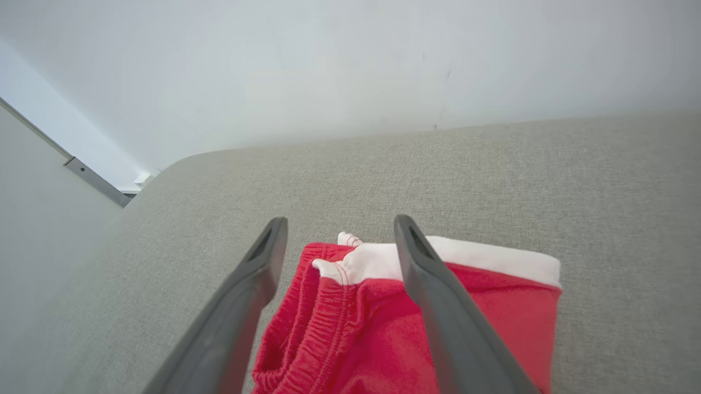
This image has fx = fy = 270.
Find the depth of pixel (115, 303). Looks like 0.317 metres.
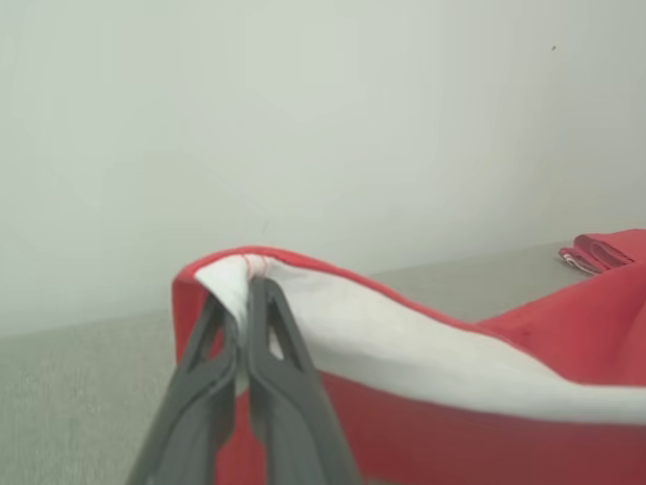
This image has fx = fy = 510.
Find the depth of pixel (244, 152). Looks like 0.551 metres.
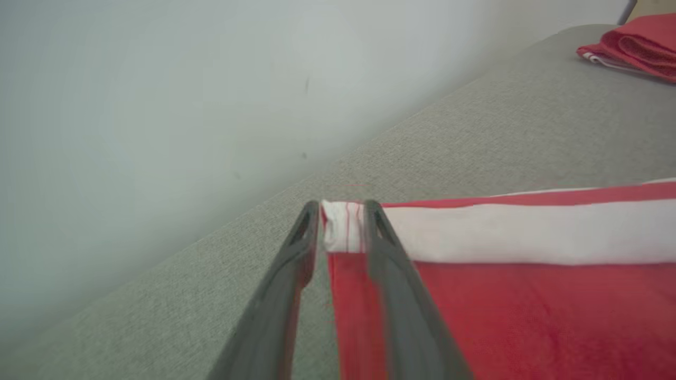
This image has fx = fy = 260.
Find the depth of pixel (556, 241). Looks like 0.132 metres.
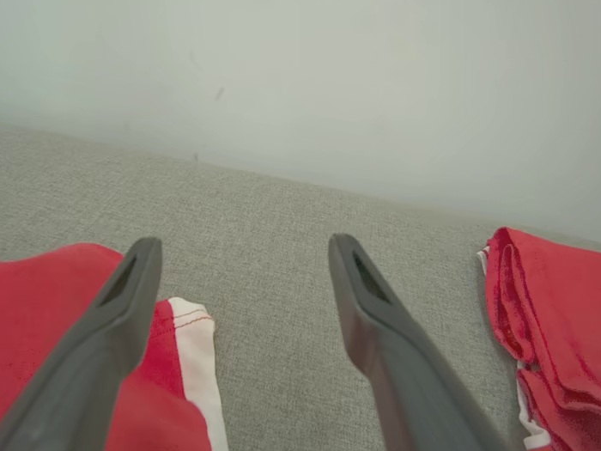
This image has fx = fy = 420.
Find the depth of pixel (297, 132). Looks like 0.485 metres.
